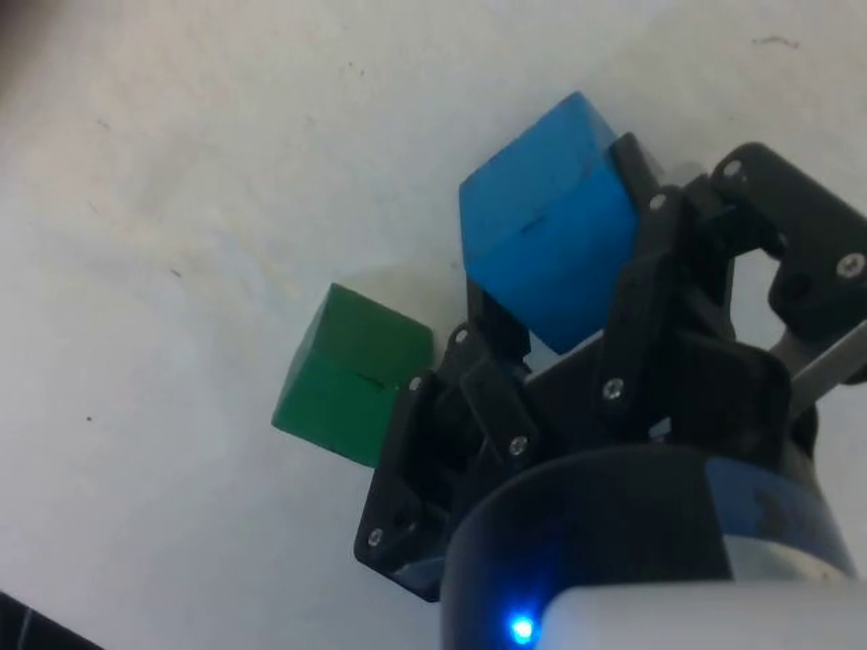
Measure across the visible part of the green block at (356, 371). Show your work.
Real size ≈ 6.7 cm
Edges: (321, 446), (387, 308)
Apparent size = sqrt((387 - 321)^2 + (446 - 308)^2) = 153 px
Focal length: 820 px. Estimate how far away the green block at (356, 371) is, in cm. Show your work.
Depth = focal length * real size / apparent size = 820 * 6.7 / 153 = 35.9 cm
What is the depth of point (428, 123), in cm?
31.6
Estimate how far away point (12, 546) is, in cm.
49.6
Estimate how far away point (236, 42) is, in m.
0.304
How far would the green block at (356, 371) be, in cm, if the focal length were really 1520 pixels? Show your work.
Depth = focal length * real size / apparent size = 1520 * 6.7 / 153 = 66.6 cm
